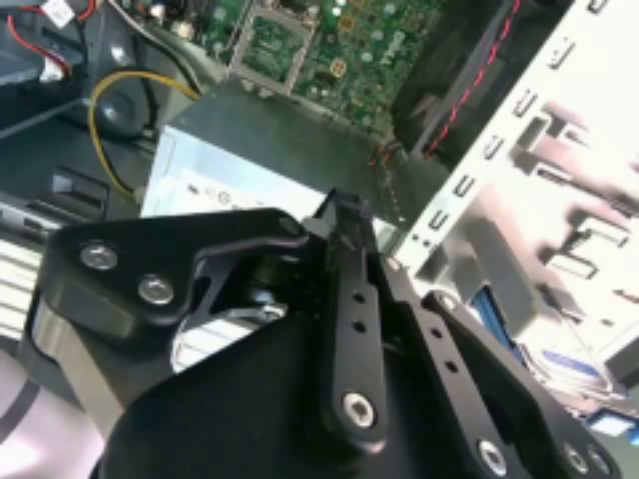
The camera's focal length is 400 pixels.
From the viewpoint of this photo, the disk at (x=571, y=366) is 0.330 m away.
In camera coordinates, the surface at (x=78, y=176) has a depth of 0.225 m.
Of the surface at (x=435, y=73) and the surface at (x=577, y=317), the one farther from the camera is the surface at (x=577, y=317).
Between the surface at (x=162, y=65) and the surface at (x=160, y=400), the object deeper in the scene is the surface at (x=162, y=65).
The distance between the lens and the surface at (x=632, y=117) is 0.339 m.
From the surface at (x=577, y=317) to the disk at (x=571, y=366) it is 0.095 m.
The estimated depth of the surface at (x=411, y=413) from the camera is 0.080 m.
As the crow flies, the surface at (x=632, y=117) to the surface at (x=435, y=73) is 0.238 m.
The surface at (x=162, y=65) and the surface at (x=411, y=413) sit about 0.332 m from each other.
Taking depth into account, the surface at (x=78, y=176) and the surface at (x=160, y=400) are 0.208 m apart.
